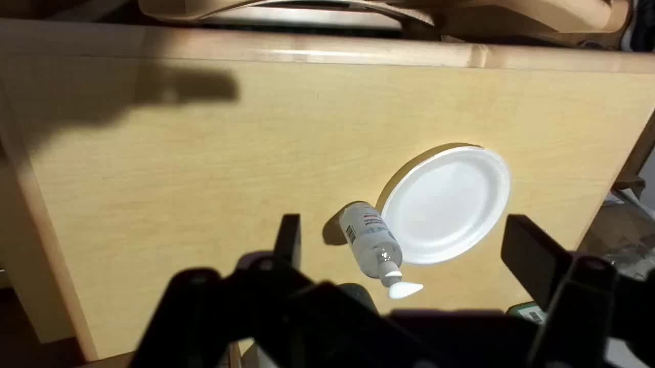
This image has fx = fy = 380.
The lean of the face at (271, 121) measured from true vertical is 90°.
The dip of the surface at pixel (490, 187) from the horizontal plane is 20°.
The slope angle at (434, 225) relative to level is 3°.
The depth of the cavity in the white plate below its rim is 1.5 cm.
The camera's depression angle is 54°.
